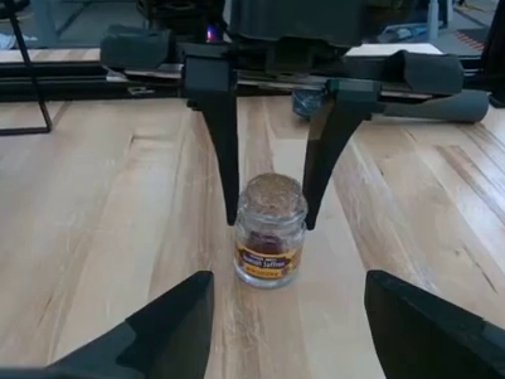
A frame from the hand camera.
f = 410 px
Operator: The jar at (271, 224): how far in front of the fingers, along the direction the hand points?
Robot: About 106 millimeters.
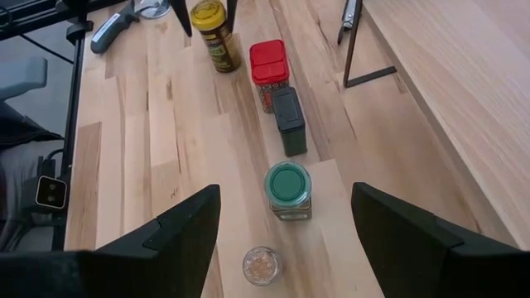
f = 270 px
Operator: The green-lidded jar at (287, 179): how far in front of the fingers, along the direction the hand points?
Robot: About 138 millimeters.
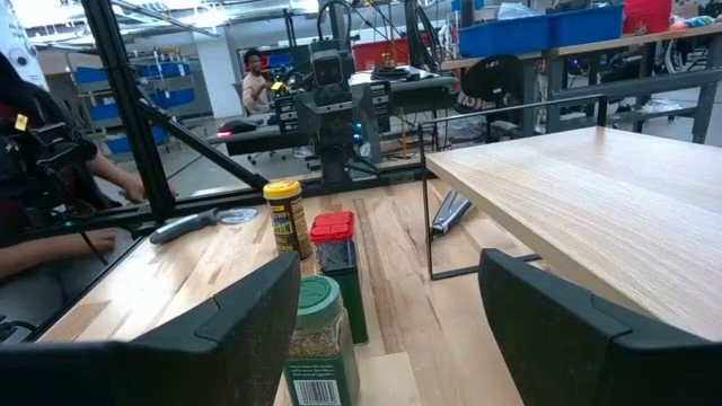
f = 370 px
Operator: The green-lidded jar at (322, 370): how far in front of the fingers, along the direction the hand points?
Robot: About 87 millimeters.
